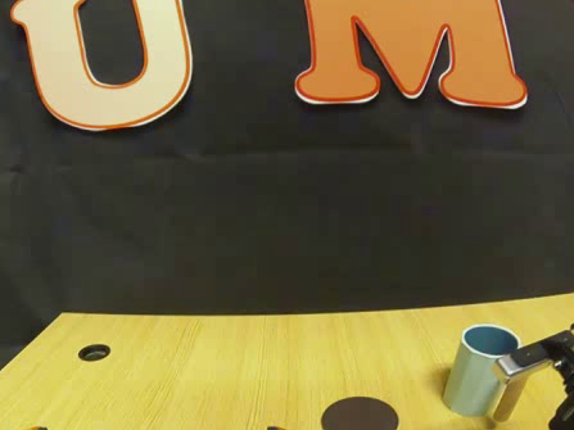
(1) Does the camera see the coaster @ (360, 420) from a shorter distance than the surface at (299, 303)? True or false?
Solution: True
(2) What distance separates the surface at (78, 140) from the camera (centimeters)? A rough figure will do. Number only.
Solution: 60
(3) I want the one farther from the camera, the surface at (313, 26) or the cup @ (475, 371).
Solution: surface at (313, 26)
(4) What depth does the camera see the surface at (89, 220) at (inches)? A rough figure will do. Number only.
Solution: 25
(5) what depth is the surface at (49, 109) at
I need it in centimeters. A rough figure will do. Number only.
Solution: 58
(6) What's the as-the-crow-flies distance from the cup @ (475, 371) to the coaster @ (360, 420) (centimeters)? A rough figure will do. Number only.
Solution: 15
